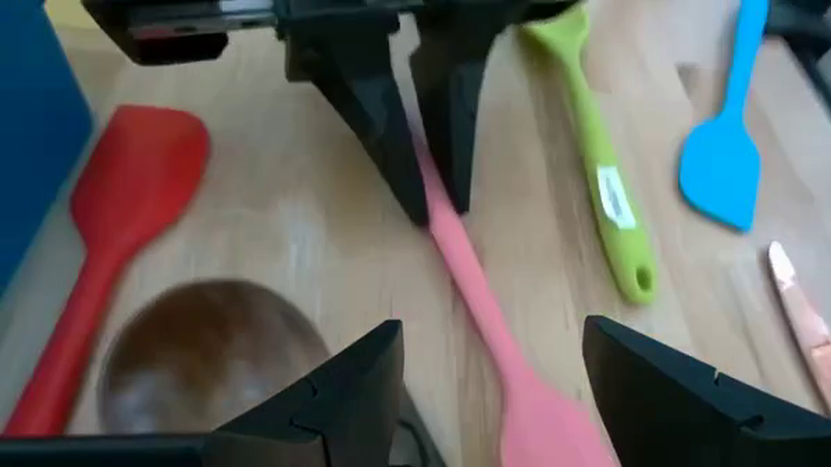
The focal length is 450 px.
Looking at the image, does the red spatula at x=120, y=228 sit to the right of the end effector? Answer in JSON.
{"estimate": false}
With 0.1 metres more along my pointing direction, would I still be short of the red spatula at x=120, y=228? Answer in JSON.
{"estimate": false}
